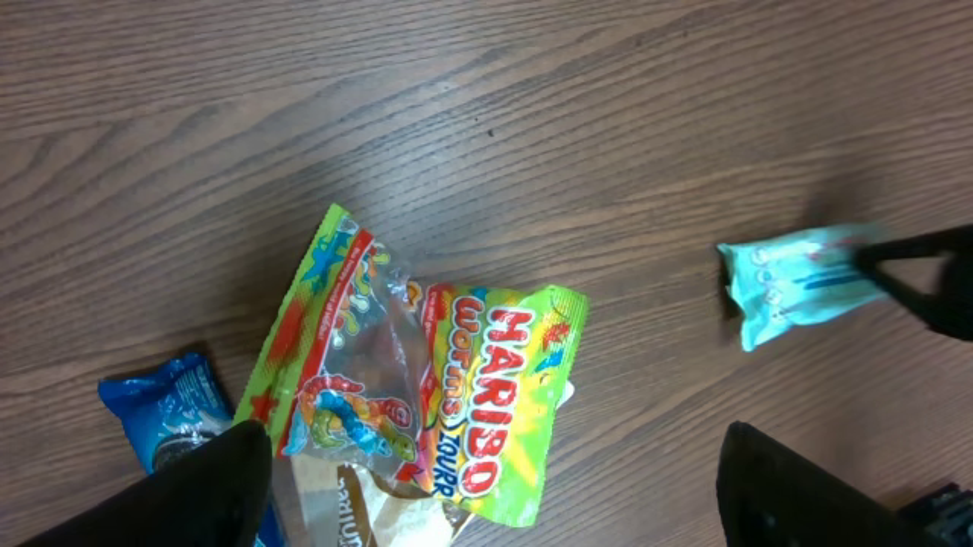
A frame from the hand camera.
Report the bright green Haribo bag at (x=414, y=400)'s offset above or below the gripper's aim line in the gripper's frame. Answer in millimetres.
For the arm to point straight at the bright green Haribo bag at (x=414, y=400), its up/down shift in gripper coordinates is 106 millimetres down.
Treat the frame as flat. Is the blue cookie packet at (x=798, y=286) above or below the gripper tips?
The blue cookie packet at (x=798, y=286) appears above the gripper tips in the frame.
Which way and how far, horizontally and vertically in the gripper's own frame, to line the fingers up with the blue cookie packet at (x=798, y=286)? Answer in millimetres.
The in-plane displacement from the gripper axis to the blue cookie packet at (x=798, y=286) amounts to 247 millimetres to the right and 107 millimetres down.
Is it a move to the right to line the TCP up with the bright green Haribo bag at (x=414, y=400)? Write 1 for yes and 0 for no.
0
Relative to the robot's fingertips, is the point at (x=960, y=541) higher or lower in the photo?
The point at (x=960, y=541) is lower in the photo.
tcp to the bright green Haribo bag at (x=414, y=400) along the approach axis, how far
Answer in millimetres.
Projected onto the approach axis, the distance from the fingertips to the bright green Haribo bag at (x=414, y=400) comes to 140 millimetres.
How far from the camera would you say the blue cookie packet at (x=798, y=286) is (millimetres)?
In camera coordinates, the blue cookie packet at (x=798, y=286) has a depth of 390 millimetres.
